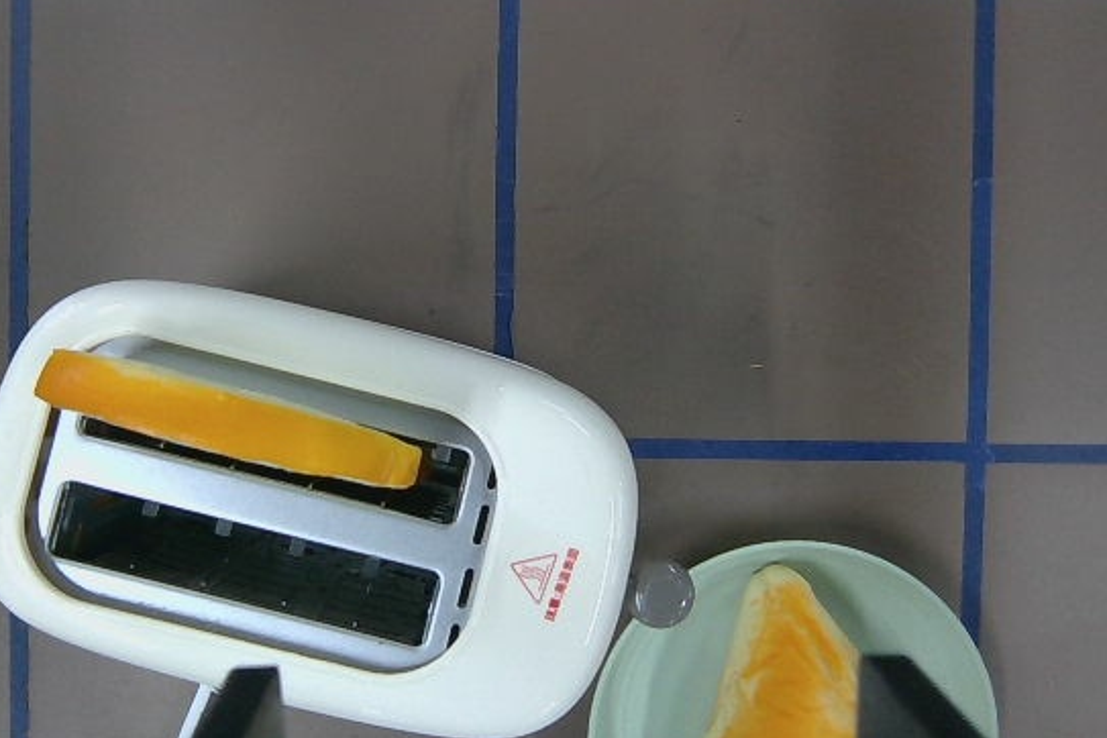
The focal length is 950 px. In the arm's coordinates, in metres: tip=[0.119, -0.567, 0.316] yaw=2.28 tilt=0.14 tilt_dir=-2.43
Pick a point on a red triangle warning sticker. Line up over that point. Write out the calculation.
Red triangle warning sticker: pixel (533, 571)
Going straight down, the gripper lands at: (531, 527)
Offset right in the image ≈ 0.000 m
Offset up in the image ≈ -0.015 m
Image right, in the arm's axes = (cos(yaw), sin(yaw)) = (cos(2.28), sin(2.28)) = (-0.651, 0.759)
Image up, in the arm's axes = (-sin(yaw), cos(yaw)) = (-0.759, -0.651)
Move = offset right · image right + offset up · image up = 0.000 · (-0.651, 0.759) + (-0.015) · (-0.759, -0.651) = (0.011, 0.010) m
Target = tip + move = (0.119, -0.567) + (0.011, 0.010) = (0.130, -0.557) m
Length of the move = √(0.011² + 0.010²) = 0.015 m
Lined up before moving (within 0.02 m)? 0.015 < 0.02, so yes
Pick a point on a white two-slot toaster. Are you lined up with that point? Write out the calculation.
White two-slot toaster: pixel (445, 604)
Going straight down, the gripper lands at: (531, 527)
Offset right in the image ≈ -0.029 m
Offset up in the image ≈ -0.026 m
Image right, in the arm's axes = (cos(yaw), sin(yaw)) = (cos(2.28), sin(2.28)) = (-0.651, 0.759)
Image up, in the arm's axes = (-sin(yaw), cos(yaw)) = (-0.759, -0.651)
Move = offset right · image right + offset up · image up = -0.029 · (-0.651, 0.759) + (-0.026) · (-0.759, -0.651) = (0.039, -0.005) m
Target = tip + move = (0.119, -0.567) + (0.039, -0.005) = (0.158, -0.572) m
Length of the move = √(0.039² + (-0.005)²) = 0.039 m
Lined up (within 0.02 m)? 0.039 ≥ 0.02, so no
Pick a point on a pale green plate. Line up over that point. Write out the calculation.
Pale green plate: pixel (655, 696)
Going straight down, the gripper lands at: (531, 527)
Offset right in the image ≈ 0.066 m
Offset up in the image ≈ -0.115 m
Image right, in the arm's axes = (cos(yaw), sin(yaw)) = (cos(2.28), sin(2.28)) = (-0.651, 0.759)
Image up, in the arm's axes = (-sin(yaw), cos(yaw)) = (-0.759, -0.651)
Move = offset right · image right + offset up · image up = 0.066 · (-0.651, 0.759) + (-0.115) · (-0.759, -0.651) = (0.044, 0.125) m
Target = tip + move = (0.119, -0.567) + (0.044, 0.125) = (0.163, -0.442) m
Length of the move = √(0.044² + 0.125²) = 0.133 m
Lined up before moving (within 0.02 m)? 0.133 ≥ 0.02, so no
